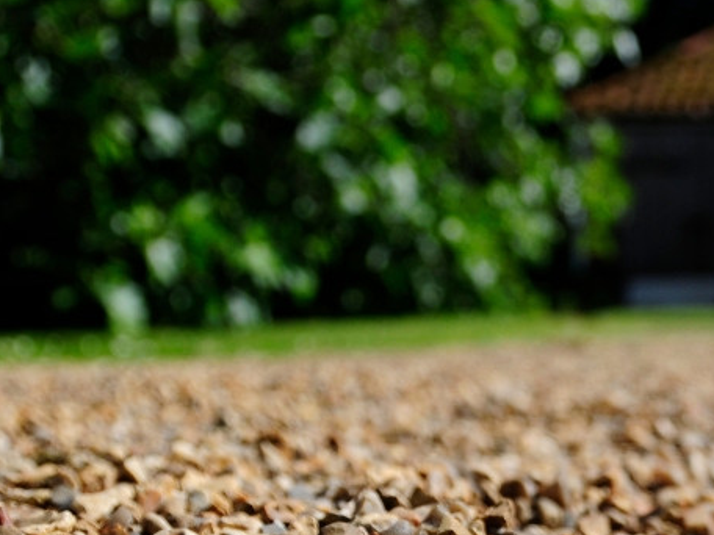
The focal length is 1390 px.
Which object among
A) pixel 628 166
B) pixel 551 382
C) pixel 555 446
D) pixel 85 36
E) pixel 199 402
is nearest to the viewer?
pixel 555 446

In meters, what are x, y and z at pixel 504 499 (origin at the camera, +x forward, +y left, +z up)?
(3.07, -0.33, -0.51)

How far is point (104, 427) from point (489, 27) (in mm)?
6616

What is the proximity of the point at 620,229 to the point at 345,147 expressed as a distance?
832 centimetres

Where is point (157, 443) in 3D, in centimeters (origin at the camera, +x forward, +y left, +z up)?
(410, 58, -51)

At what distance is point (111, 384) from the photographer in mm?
5752

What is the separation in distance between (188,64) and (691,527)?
22.0 ft

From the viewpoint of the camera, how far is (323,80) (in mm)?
9947

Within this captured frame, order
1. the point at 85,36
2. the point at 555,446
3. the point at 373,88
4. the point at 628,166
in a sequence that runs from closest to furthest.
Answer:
1. the point at 555,446
2. the point at 85,36
3. the point at 373,88
4. the point at 628,166

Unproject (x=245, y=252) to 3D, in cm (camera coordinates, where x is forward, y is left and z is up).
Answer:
(930, 74, 10)

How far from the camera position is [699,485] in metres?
3.61

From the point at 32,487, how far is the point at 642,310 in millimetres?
11812

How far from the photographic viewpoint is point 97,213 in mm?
8921

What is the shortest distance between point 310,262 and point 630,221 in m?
8.94

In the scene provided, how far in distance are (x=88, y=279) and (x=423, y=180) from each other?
2895 mm

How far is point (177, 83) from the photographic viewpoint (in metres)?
9.28

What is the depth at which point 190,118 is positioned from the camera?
30.6 ft

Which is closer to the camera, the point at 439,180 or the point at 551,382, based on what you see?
the point at 551,382

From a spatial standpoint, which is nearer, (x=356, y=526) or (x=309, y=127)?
(x=356, y=526)

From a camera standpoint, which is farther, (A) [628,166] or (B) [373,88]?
(A) [628,166]

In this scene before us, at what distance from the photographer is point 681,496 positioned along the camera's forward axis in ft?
11.1

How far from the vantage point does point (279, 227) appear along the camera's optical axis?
9.96 meters

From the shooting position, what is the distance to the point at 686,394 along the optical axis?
17.8 ft
